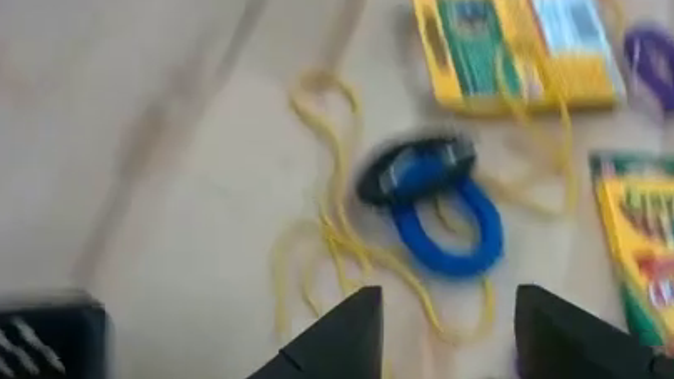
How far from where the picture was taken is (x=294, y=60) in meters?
0.254

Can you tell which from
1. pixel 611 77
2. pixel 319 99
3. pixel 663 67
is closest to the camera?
pixel 319 99

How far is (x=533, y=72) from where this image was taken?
10.39 inches

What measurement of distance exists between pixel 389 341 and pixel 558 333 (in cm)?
13.7

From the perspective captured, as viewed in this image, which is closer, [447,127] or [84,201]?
[84,201]

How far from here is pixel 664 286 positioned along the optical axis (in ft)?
0.756

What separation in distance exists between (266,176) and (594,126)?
0.567 ft

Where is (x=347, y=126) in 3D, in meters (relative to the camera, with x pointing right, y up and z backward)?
(0.006, 0.028, -0.246)

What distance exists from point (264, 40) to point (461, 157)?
105 millimetres

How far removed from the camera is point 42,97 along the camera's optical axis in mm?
226

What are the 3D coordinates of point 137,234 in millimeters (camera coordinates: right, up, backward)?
(-73, -17, -212)

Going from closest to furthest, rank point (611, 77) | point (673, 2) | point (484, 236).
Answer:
point (484, 236)
point (611, 77)
point (673, 2)

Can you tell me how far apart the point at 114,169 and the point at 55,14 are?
74mm

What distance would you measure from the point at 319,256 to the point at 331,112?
0.220 ft

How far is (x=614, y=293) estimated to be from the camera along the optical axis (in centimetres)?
23.7

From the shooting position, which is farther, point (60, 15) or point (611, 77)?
point (611, 77)

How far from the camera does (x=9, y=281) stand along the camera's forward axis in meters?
0.198

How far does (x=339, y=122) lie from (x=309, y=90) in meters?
0.020

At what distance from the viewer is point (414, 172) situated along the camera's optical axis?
0.747 feet

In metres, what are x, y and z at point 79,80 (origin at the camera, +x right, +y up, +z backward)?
(-0.102, 0.043, -0.231)

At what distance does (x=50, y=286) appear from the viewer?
19.9 centimetres

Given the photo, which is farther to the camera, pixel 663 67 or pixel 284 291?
pixel 663 67

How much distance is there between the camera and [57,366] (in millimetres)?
170
